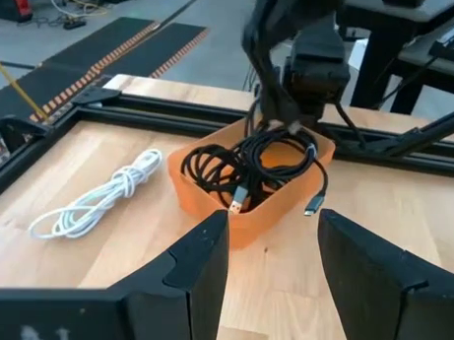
Tell me how much farther the gripper must advance to line up with the orange plastic tray at pixel <250, 224>. Use cm. Answer: About 19.4 centimetres, forward only.
How far sideways must you move the gripper to be aligned with the orange plastic tray at pixel <250, 224> (cm)? Answer: Estimate: 0.3 centimetres left.
